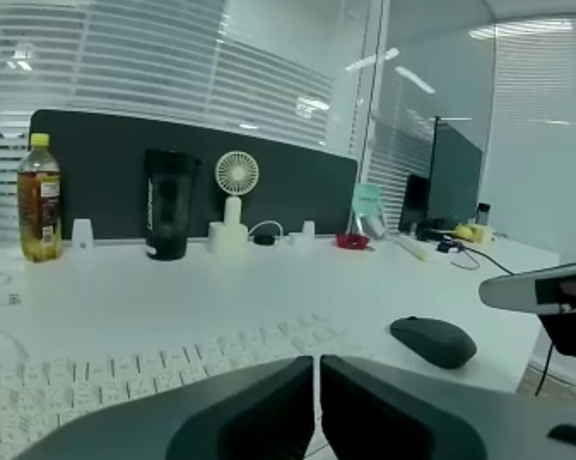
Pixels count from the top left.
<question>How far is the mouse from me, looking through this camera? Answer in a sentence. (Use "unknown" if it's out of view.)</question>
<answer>Relative to the camera, the mouse sits at a depth of 24.5 centimetres.</answer>
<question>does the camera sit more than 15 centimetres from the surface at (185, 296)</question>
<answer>Yes</answer>
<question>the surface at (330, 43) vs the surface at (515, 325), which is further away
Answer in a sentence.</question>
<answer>Of the two, the surface at (330, 43) and the surface at (515, 325), the farther is the surface at (330, 43).</answer>
